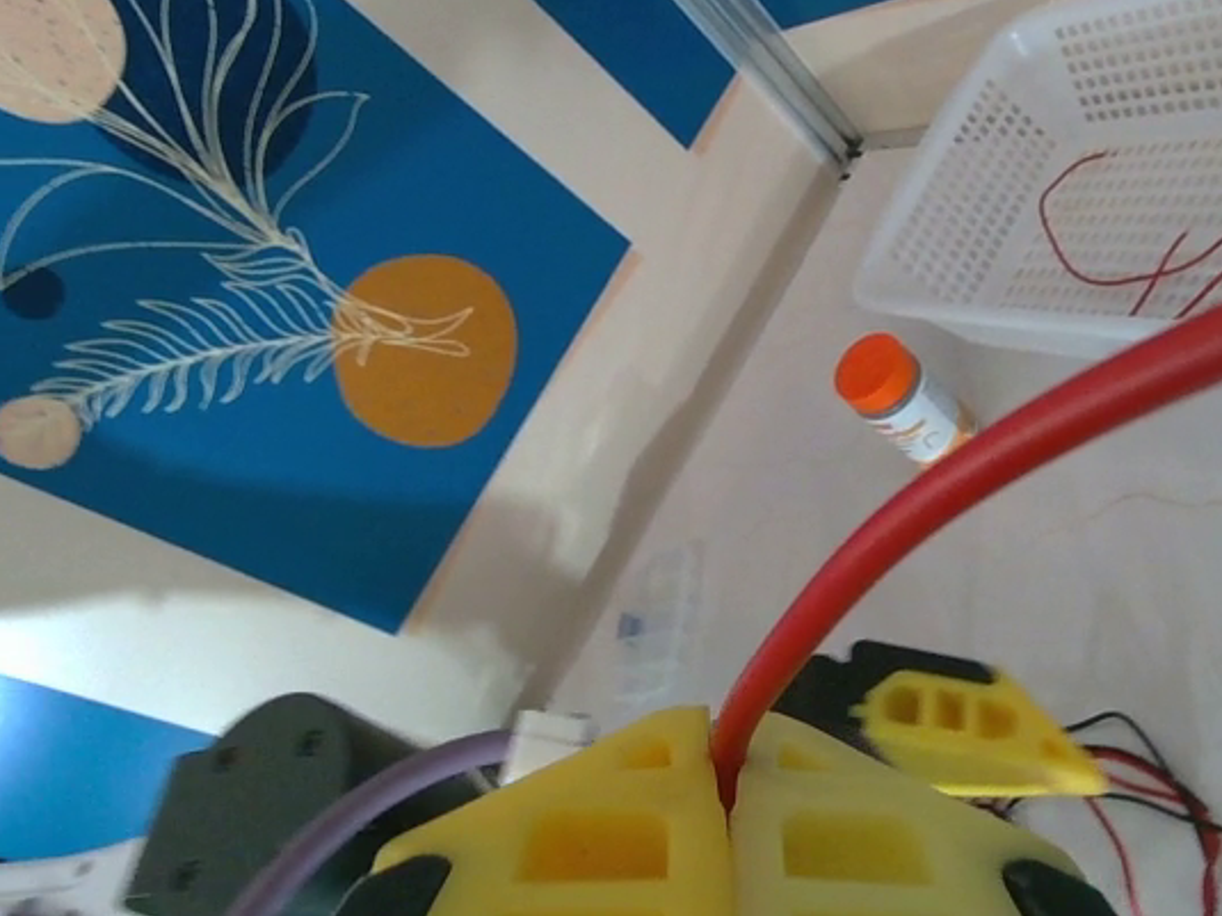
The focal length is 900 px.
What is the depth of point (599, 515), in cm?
87.8
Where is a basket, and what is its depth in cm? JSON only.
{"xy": [1163, 145], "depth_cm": 63.0}
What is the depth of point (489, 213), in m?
0.759
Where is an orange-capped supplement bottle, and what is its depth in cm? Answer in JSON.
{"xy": [885, 384], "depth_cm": 55.8}
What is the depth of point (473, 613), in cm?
81.5
